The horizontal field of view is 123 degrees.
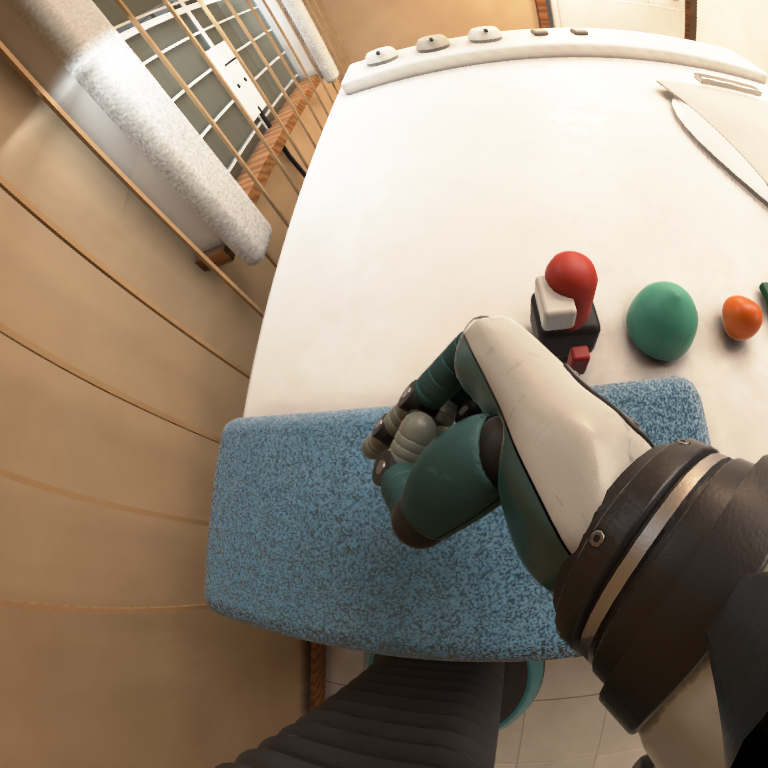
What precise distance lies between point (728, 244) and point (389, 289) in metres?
0.477

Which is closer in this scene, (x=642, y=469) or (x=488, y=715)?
(x=642, y=469)

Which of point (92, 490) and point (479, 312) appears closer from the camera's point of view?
point (479, 312)

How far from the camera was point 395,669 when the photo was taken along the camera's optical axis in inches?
22.09

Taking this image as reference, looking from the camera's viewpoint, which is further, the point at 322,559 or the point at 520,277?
the point at 520,277

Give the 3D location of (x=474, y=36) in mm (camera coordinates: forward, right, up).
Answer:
(650, 257, 988)

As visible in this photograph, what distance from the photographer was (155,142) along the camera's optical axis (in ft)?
1.594

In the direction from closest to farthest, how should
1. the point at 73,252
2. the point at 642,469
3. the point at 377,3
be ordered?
the point at 642,469, the point at 73,252, the point at 377,3

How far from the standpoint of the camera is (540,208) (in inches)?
16.05

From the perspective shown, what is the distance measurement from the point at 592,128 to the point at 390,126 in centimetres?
41.2

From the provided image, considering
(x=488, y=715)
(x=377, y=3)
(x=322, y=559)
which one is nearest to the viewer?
(x=322, y=559)

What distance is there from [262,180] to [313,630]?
1.170 m

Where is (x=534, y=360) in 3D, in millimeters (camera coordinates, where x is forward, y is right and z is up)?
(102, 46, 7)

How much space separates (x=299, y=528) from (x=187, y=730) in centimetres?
89.3

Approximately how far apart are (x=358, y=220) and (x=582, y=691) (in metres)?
1.508

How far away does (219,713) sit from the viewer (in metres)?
0.613

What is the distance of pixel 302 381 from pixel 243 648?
0.918m

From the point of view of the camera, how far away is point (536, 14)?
1.353 meters

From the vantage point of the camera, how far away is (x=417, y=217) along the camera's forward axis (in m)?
0.470

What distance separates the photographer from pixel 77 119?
0.403 m

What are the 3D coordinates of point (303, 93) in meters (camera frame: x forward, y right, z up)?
(1.158, -0.347, 1.252)

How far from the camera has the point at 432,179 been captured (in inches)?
19.64

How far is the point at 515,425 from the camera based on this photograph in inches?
3.44
